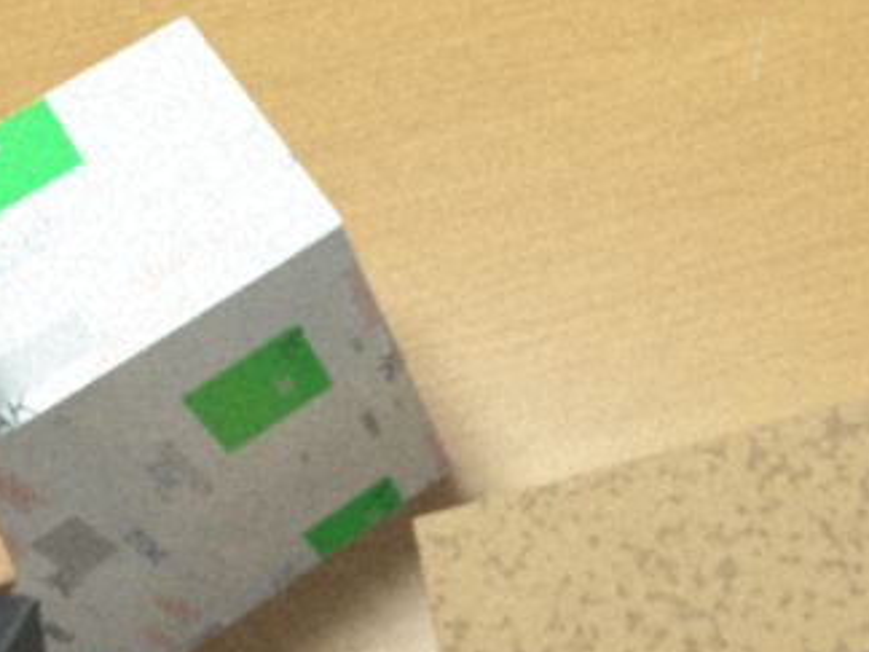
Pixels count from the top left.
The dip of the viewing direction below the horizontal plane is 59°.
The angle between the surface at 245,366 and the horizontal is 90°.
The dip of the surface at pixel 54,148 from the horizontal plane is 0°.
